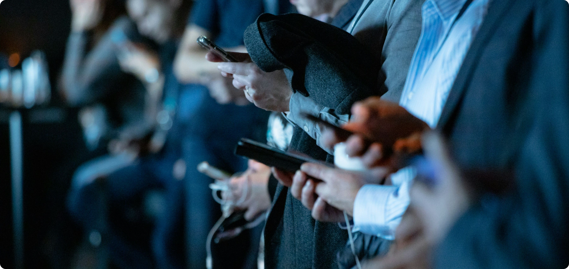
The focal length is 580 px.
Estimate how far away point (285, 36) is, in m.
1.03
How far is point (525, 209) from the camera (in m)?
0.66
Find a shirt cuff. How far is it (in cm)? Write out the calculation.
Pixel: (372, 210)
Endpoints: (369, 233), (376, 184)
Span in pixels = √((376 - 369)² + (233 - 184)²) = 49 px
Real span ≈ 7.6 cm
Depth = focal length × real span / span in pixels = 580 × 7.6 / 49 = 90.0 cm
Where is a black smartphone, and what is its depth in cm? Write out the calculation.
Pixel: (271, 155)
Endpoints: (236, 146), (319, 162)
Span in pixels = √((319 - 236)² + (162 - 146)²) = 85 px
Real span ≈ 13.9 cm
Depth = focal length × real span / span in pixels = 580 × 13.9 / 85 = 94.8 cm
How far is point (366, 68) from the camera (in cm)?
109.5
